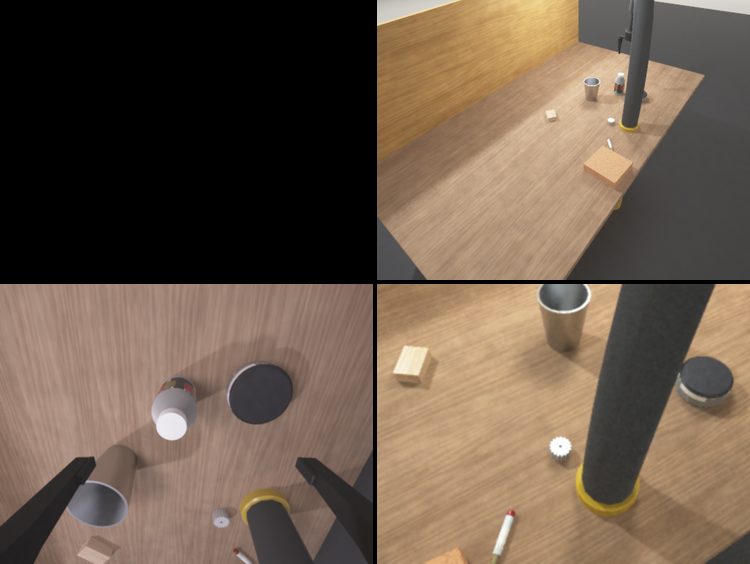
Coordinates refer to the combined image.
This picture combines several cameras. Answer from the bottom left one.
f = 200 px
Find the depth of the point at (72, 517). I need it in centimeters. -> Depth: 43.1 cm.
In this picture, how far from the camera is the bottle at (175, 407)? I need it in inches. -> Roughly 8.2 in from the viewpoint.
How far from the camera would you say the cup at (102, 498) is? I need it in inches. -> That's 12.6 in.
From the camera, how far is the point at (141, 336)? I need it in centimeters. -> Depth: 27.4 cm.
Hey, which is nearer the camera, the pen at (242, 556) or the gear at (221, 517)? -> It's the gear.
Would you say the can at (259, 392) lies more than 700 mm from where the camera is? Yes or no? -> no
